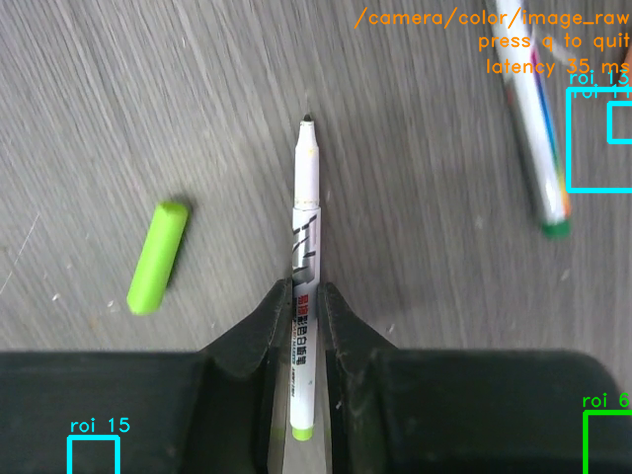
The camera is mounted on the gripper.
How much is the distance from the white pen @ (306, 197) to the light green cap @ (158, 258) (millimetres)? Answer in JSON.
{"answer_mm": 56}
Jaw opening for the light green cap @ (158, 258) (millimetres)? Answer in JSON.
{"answer_mm": 12}
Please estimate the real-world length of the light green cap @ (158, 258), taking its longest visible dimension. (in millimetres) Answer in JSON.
{"answer_mm": 45}
